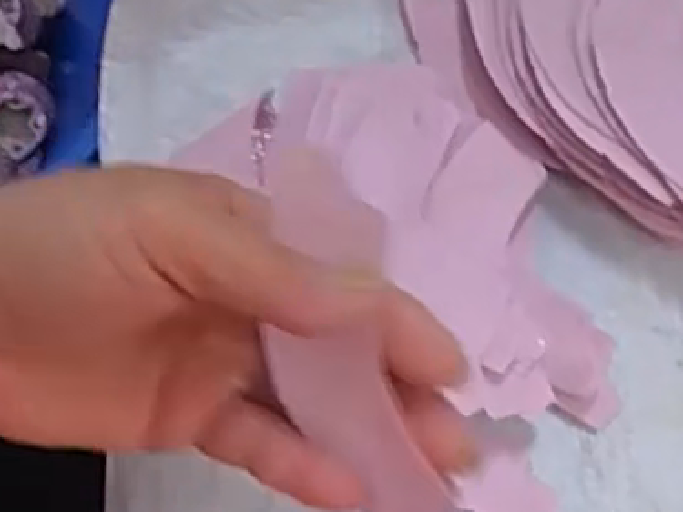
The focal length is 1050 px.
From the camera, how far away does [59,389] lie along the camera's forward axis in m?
0.26

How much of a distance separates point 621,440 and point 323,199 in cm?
17.3

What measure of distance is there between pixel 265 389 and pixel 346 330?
3.7cm

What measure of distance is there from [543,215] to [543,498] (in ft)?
0.35

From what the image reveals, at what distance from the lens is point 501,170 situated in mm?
395

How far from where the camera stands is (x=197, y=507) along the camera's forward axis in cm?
34.6

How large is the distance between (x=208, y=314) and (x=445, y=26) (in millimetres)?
199

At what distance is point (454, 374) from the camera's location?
0.27 meters

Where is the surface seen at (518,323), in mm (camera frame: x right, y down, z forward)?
(62, 24, 364)

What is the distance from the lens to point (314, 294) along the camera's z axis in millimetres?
254

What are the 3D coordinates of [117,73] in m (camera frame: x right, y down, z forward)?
(-0.082, -0.065, 0.398)

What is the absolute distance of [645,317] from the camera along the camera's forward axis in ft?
1.30

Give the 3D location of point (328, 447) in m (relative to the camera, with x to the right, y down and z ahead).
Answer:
(-0.003, 0.052, 0.277)

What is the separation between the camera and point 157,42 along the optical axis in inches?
15.79

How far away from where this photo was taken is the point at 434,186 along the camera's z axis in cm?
38.2

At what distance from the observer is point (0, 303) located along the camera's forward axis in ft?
0.81
